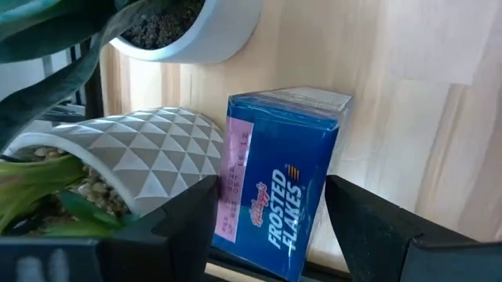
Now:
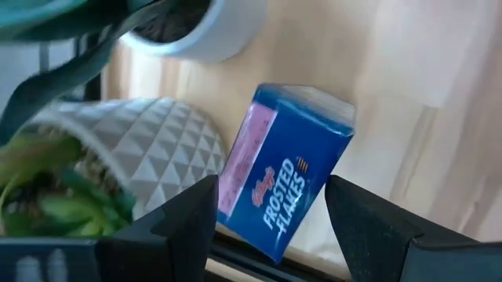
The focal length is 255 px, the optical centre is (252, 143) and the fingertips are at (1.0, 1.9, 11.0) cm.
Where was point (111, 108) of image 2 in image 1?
[110, 123]
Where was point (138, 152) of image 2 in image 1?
[142, 167]
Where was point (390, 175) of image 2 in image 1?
[416, 172]
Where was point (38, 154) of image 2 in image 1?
[37, 179]
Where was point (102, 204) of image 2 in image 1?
[108, 227]
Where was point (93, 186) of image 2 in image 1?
[98, 208]
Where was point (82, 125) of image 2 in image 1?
[79, 145]
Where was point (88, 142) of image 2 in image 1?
[87, 162]
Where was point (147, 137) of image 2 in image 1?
[151, 150]
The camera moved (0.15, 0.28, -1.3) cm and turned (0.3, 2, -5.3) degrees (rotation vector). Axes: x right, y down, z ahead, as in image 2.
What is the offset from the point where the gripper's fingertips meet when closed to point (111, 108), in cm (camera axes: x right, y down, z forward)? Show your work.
Same point in image 1: (110, 123)
Lens distortion: small
Without the rotation = (110, 123) rotated by (-0.3, -2, 5.3) degrees = (101, 110)
Disparity in x = 101 - 111 = -10 px
Pixels from centre = 101 - 252 = -151 px
Depth = (focal length * move right - pixels from centre * move ahead) / disparity = (255 * 0.15 - (-151) * (-1.3)) / (-10) = (38.25 - 196.3) / (-10) = -158.05 / (-10) = 15.8 cm
Right of the camera = (x - centre x) * depth / focal length = (111 - 252) * 15.8 / 255 = -8.7 cm
Down from the camera = (y - centre y) * depth / focal length = (108 - 143) * 15.8 / 255 = -2.2 cm
From the fingertips = (right, down, depth) - fingertips = (-8.7, -2.2, 15.8) - (1.0, 1.9, 11.0) = (-9.7, -4.1, 4.8) cm
If I closed now, would that point be between the fingertips? no
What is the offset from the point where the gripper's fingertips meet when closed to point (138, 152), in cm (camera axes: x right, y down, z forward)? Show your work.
Same point in image 1: (142, 167)
Lens distortion: small
Without the rotation = (142, 167) rotated by (-0.3, -2, 5.3) degrees = (129, 158)
Disparity in x = 129 - 138 = -9 px, too small to triangulate
Estimated depth: about 14.6 cm
Right of the camera = (x - centre x) * depth / focal length = (138 - 252) * 14.6 / 255 = -6.5 cm
Down from the camera = (y - centre y) * depth / focal length = (152 - 143) * 14.6 / 255 = 0.5 cm
From the fingertips = (right, down, depth) - fingertips = (-6.5, 0.5, 14.6) - (1.0, 1.9, 11.0) = (-7.5, -1.4, 3.6) cm
If I closed now, would that point be between the fingertips? no
